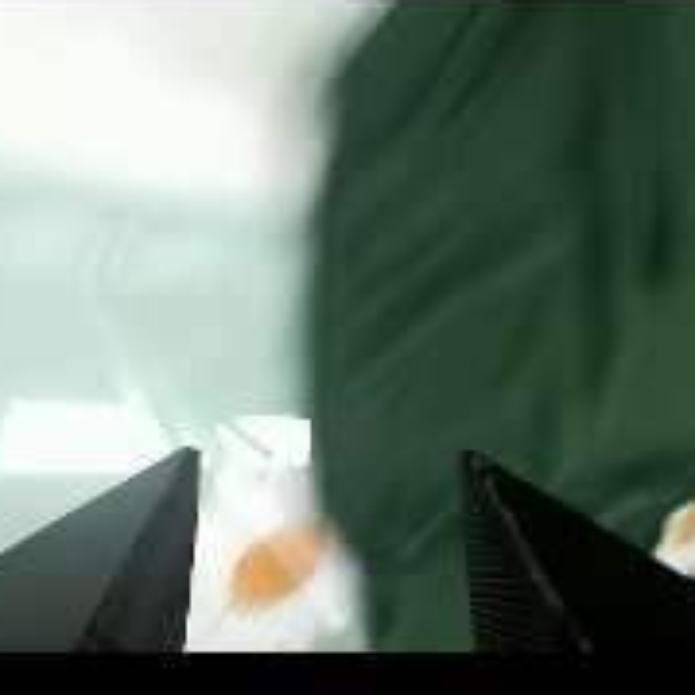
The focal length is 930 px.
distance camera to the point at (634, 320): 385 millimetres
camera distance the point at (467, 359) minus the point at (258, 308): 67 millimetres
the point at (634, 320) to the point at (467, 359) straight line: 93 millimetres
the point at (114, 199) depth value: 222 millimetres
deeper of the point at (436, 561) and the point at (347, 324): The point at (436, 561)
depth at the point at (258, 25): 220 millimetres
